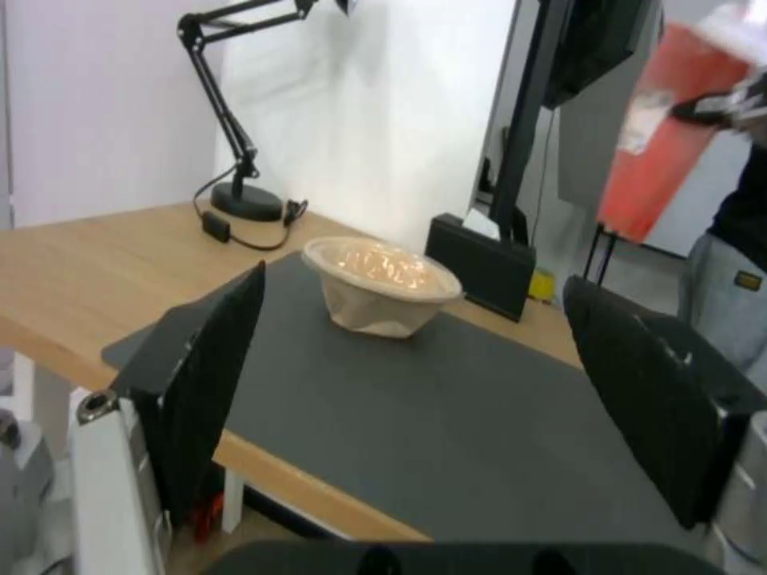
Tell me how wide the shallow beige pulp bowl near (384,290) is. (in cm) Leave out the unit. 16.0
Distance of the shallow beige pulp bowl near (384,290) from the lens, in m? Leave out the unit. 0.448
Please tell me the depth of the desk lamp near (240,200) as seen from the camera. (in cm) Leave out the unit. 77.8
